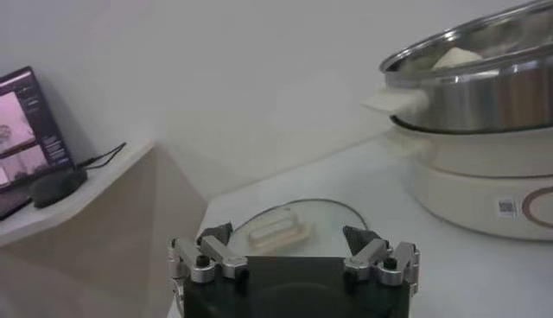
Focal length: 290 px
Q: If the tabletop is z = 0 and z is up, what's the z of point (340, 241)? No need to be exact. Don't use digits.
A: zero millimetres
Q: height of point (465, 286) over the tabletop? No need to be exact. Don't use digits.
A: zero millimetres
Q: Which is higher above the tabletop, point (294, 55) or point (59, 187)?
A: point (294, 55)
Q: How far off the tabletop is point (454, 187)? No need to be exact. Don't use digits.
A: seventy-five millimetres
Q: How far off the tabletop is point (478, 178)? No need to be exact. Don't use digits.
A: ninety-three millimetres
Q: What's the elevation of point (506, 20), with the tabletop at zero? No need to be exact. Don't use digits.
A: two hundred nine millimetres
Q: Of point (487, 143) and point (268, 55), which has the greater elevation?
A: point (268, 55)
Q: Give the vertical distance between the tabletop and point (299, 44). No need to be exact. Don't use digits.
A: two hundred seventy-six millimetres
